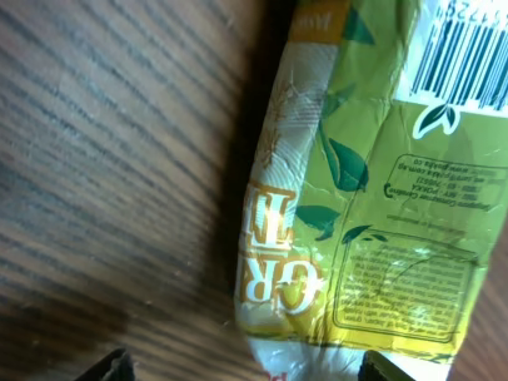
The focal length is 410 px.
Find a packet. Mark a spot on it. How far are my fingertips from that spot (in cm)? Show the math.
Where the fingertips would meet: pixel (243, 373), depth ≈ 9.5 cm
Packet: pixel (413, 79), depth ≈ 9.0 cm
Forward = object depth − fingertip depth = 9.0 − 9.5 = -0.5 cm
Right of the fingertips ≈ 3.8 cm
Down from the fingertips ≈ -6.7 cm
Distance = √(forward² + right² + down²) = √((-0.5)² + 3.8² + (-6.7)²) = 7.7 cm
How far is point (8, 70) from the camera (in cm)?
8.0
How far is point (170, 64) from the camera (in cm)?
9.8
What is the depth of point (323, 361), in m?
0.113
